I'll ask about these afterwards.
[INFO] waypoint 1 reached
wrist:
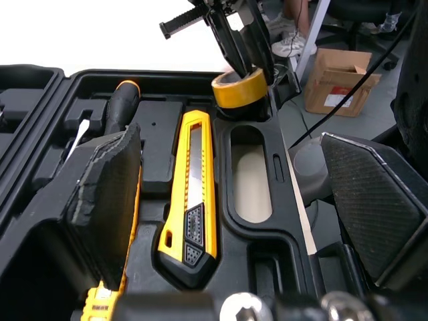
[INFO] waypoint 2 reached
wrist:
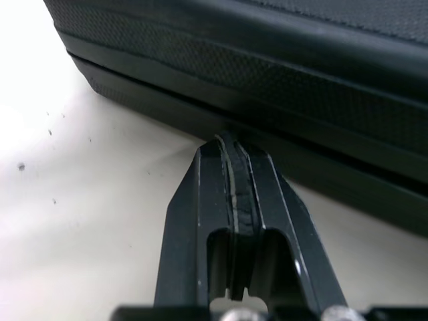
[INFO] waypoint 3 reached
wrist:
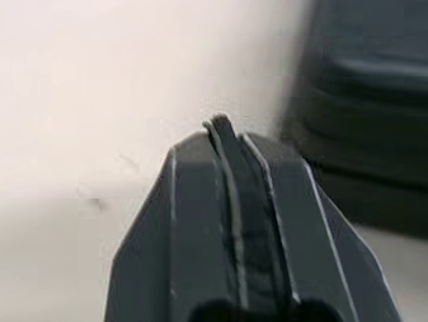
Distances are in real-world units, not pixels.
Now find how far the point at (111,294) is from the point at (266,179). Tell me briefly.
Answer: Around 2.6 cm.
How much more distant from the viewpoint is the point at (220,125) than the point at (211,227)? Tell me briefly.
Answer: Just about 2.3 cm.
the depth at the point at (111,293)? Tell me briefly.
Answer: Roughly 5.9 cm.
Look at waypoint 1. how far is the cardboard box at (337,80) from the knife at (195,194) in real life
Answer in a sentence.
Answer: They're about 123.3 cm apart.
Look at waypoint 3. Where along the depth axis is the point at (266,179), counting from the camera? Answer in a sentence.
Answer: The point at (266,179) sits about 6.9 cm away.
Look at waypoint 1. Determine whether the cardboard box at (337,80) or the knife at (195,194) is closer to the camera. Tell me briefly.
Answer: Closer: the knife
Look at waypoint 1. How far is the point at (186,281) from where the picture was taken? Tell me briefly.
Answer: 14.4 cm.
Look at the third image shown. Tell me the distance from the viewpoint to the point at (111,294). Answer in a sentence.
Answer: It's roughly 5.9 cm from the lens.
